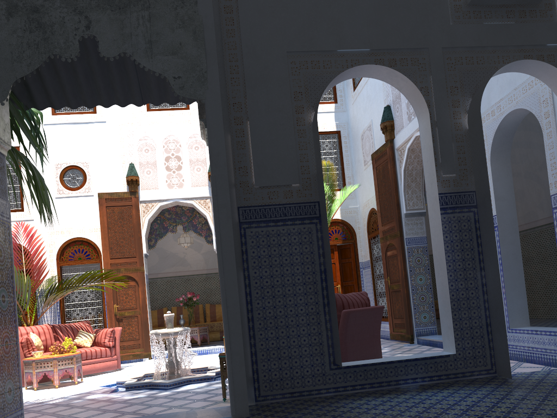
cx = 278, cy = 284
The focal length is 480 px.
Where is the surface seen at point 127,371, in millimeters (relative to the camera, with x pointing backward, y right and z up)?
(-5934, -1887, -1085)

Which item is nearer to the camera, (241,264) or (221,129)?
(221,129)

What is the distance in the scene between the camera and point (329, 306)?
8.92 ft

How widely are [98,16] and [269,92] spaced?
952 millimetres

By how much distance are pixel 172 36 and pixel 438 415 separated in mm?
2217

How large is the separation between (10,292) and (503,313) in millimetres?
2668

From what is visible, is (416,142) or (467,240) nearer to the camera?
(467,240)

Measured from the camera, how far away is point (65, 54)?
7.69 feet

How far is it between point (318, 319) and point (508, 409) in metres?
1.07

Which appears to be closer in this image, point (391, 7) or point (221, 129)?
point (221, 129)

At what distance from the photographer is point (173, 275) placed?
372 inches

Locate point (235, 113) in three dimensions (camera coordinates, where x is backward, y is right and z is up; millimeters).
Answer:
(-2716, -247, 973)

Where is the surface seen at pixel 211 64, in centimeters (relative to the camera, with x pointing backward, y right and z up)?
(-243, -34, 112)

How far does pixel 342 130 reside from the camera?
7.62 m

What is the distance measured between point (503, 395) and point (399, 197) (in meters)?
3.92

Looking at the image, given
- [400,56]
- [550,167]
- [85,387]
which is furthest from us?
[85,387]

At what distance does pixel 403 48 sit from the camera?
9.37 ft

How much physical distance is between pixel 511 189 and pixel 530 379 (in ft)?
6.32

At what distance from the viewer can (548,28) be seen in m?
2.98

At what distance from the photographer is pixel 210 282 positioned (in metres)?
9.52

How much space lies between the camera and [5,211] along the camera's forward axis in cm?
248

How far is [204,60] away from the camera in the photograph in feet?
7.94

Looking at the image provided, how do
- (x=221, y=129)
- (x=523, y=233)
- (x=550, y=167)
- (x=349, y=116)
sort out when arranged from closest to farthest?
1. (x=221, y=129)
2. (x=550, y=167)
3. (x=523, y=233)
4. (x=349, y=116)
